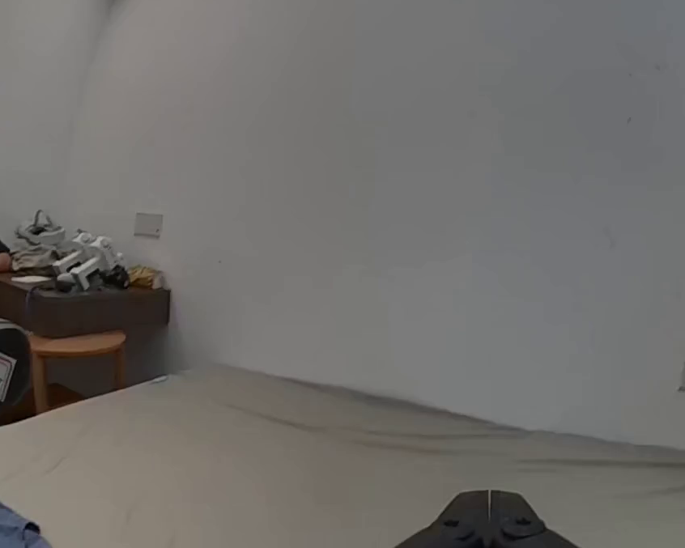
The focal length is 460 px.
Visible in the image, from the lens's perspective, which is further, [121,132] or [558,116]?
[121,132]

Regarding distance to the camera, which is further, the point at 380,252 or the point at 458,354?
the point at 380,252

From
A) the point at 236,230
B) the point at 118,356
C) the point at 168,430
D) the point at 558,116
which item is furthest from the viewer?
the point at 236,230

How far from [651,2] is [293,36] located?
1.323m

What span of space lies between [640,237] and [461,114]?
0.697 metres

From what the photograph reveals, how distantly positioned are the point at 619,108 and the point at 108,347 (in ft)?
5.943

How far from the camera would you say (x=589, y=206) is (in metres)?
1.241

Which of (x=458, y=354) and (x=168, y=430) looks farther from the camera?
(x=458, y=354)

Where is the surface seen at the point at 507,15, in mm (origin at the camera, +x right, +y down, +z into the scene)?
(499, -900, 1350)

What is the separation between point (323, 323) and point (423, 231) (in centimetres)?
46.7

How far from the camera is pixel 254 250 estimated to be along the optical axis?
1720mm

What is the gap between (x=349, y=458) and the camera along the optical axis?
107.2cm

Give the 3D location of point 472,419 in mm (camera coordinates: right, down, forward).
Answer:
(398, 466, 1368)

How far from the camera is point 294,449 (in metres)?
1.102

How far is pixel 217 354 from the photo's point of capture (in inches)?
70.93

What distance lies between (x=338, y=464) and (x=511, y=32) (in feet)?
4.643

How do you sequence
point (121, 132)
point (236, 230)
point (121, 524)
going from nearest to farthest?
point (121, 524)
point (236, 230)
point (121, 132)

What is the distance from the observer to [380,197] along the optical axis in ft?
4.981

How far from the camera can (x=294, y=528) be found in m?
0.764

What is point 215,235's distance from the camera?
5.902ft

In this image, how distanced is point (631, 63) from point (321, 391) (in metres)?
1.513

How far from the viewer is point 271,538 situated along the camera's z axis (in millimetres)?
725

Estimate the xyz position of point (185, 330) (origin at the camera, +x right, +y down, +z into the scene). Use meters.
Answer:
(-0.660, 0.220, 1.871)
